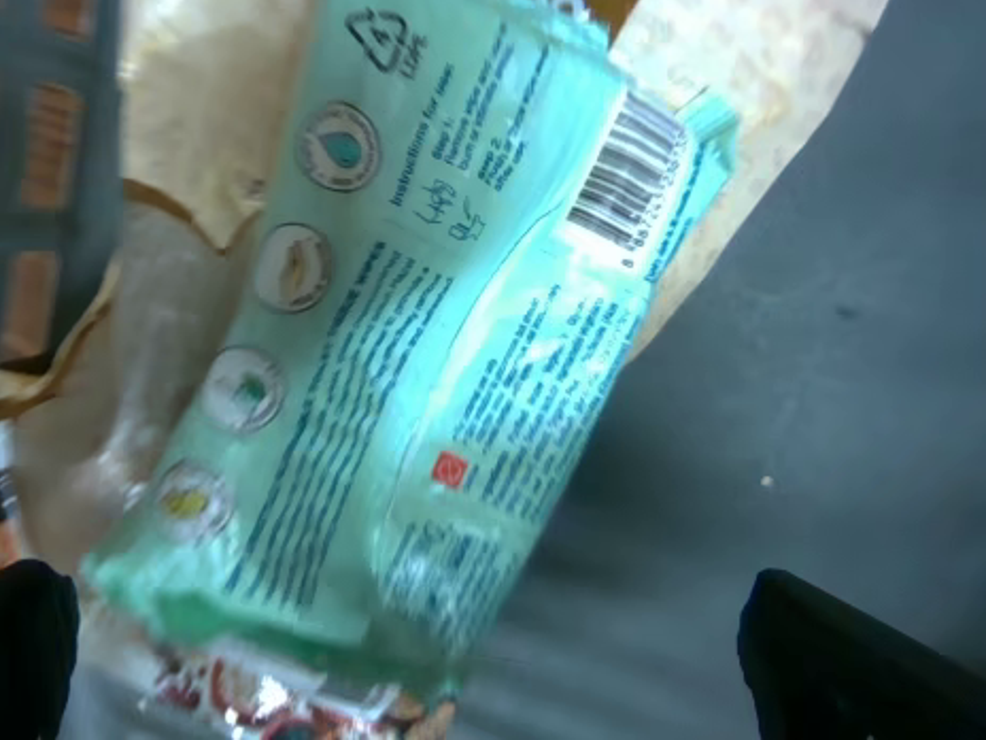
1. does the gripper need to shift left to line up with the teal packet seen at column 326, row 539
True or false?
True.
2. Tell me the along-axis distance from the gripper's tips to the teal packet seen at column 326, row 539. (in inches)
0.8 inches.
